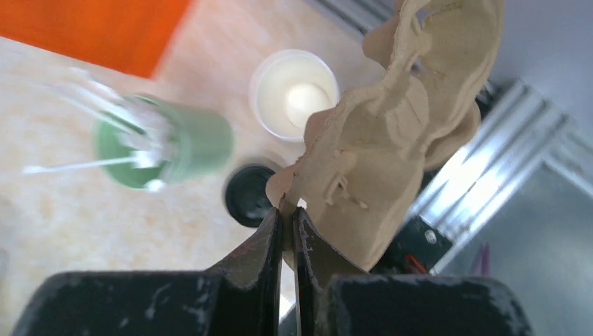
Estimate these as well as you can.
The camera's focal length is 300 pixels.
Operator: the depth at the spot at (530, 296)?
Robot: 41.7 cm
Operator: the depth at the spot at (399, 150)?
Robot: 17.9 cm
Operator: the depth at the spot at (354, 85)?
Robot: 43.7 cm
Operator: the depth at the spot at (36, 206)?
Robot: 55.0 cm
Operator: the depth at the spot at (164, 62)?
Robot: 48.2 cm
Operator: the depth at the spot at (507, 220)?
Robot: 41.6 cm
